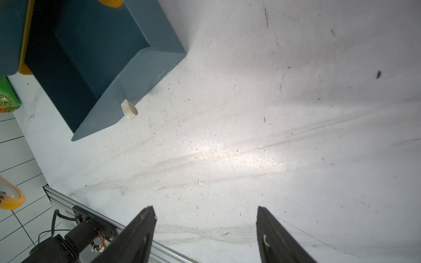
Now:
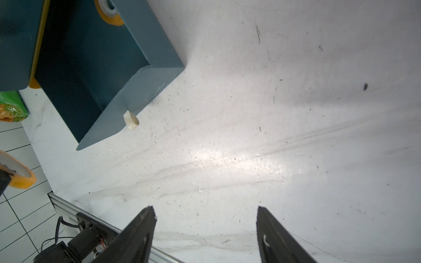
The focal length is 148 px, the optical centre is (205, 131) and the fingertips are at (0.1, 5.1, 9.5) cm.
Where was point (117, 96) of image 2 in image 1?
[114, 82]
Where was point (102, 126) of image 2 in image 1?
[99, 115]
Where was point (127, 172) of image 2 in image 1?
[125, 165]
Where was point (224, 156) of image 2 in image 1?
[226, 148]
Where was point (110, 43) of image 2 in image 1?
[107, 26]
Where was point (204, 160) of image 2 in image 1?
[205, 152]
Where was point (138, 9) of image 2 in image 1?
out of view
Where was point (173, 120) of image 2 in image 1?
[173, 110]
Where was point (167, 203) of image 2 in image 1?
[166, 196]
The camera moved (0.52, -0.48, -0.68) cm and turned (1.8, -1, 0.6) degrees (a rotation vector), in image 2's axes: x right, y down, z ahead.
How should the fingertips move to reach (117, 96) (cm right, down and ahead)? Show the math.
Match in image 1: (114, 82)
Lens distortion: small
Without the rotation = (114, 82) rotated by (-1.8, 1, -0.6) degrees = (118, 89)
Disparity in y = 89 − 96 = -7 px, too small to triangulate
Depth ≈ 13.5 cm
Right of the camera ≈ -8.0 cm
Down from the camera ≈ -3.0 cm
Offset = (right, down, depth) − fingertips = (-8.0, -3.0, 13.5) − (0.1, 5.1, 9.5) = (-8.1, -8.1, 4.0) cm
If I closed now, would that point be between the fingertips? no
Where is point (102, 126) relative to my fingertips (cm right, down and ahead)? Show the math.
Match in image 1: (99, 115)
Lens distortion: small
Without the rotation = (99, 115) rotated by (-1.8, 1, -0.6) degrees = (103, 121)
Disparity in y = 121 − 126 = -5 px, too small to triangulate
Depth ≈ 18.7 cm
Right of the camera = (x − centre x) × depth ÷ focal length = (102 − 205) × 18.7 ÷ 148 = -13.0 cm
Down from the camera = (y − centre y) × depth ÷ focal length = (126 − 131) × 18.7 ÷ 148 = -0.6 cm
Offset = (right, down, depth) − fingertips = (-13.0, -0.6, 18.7) − (0.1, 5.1, 9.5) = (-13.1, -5.7, 9.2) cm
If I closed now, would that point be between the fingertips? no
